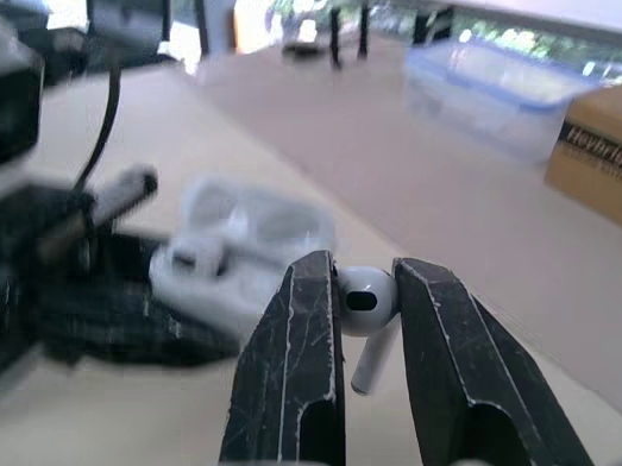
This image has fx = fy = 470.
Query: Find the distance between the point at (444, 221) and the camera. (in millimeters) No need to be exact.
Result: 389
Query: In three-dimensional space, how far apart are the point at (440, 249) and the point at (284, 199) (millimeters)? No need to be exact.
Result: 249
Query: What's the distance to the point at (439, 98) from the camera position (millimeters)? No need to be exact.
Result: 501
Query: How far is the point at (440, 249) from me, looking through this camera (millimeters)? No need to be exact.
Result: 361
Query: For this image, is the camera closer to the point at (44, 341) or not, when compared with the point at (334, 312)? True or false?
Result: false
